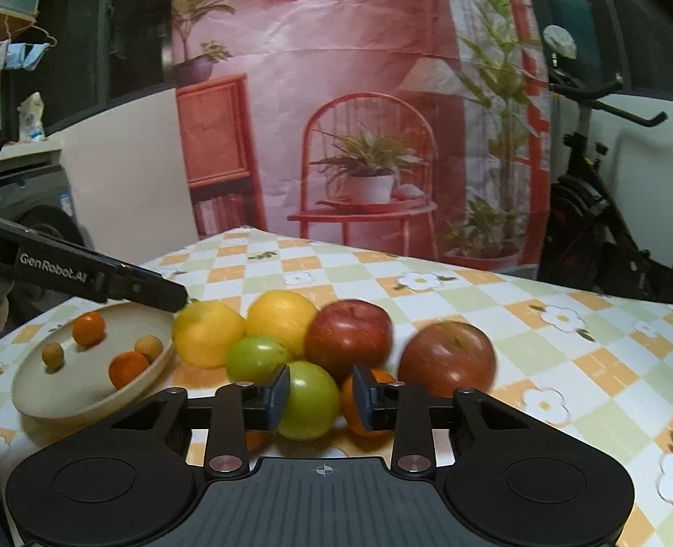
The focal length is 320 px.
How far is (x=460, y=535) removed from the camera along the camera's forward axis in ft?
0.117

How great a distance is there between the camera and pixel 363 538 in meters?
0.037

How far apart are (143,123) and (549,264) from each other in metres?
1.726

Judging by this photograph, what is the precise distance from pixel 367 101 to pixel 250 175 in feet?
1.302

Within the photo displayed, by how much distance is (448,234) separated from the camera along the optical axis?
1.023m

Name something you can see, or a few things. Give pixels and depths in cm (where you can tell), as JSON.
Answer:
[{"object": "tangerine", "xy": [350, 407]}, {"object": "plate", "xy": [77, 393], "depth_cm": 20.5}, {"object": "yellow citrus", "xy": [206, 335], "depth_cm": 22.8}]

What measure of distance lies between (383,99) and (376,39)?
0.196m

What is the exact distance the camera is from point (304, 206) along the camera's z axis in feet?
3.012

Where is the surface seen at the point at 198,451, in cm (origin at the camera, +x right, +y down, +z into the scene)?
(-8.8, 11.3, 16.8)

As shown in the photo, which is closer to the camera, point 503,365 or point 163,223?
point 503,365

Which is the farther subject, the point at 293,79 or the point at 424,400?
the point at 293,79

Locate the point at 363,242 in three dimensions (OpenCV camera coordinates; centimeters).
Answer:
(8.2, -9.7, 98.6)

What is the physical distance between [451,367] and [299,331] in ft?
0.380

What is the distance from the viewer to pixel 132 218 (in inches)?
43.52

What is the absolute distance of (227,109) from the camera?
30.16 inches

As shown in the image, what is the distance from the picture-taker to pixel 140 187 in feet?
3.505

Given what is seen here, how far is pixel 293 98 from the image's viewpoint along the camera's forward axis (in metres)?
0.790

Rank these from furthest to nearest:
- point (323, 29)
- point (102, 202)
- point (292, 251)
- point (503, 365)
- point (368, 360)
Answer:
point (102, 202)
point (323, 29)
point (292, 251)
point (503, 365)
point (368, 360)
